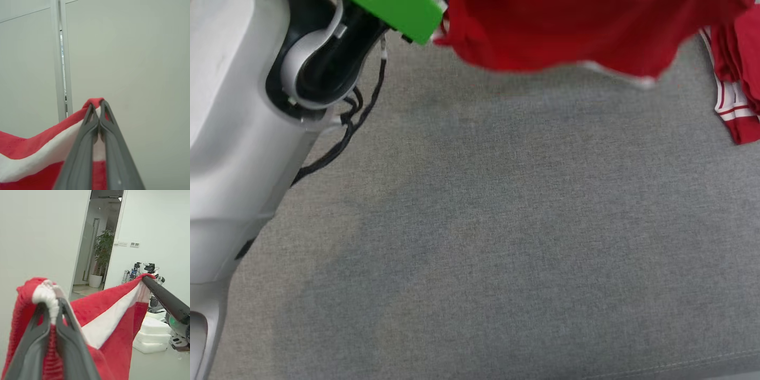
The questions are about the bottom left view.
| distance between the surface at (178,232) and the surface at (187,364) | 247 centimeters |
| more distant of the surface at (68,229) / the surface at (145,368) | the surface at (145,368) |
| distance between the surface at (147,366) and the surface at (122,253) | 273 centimeters |
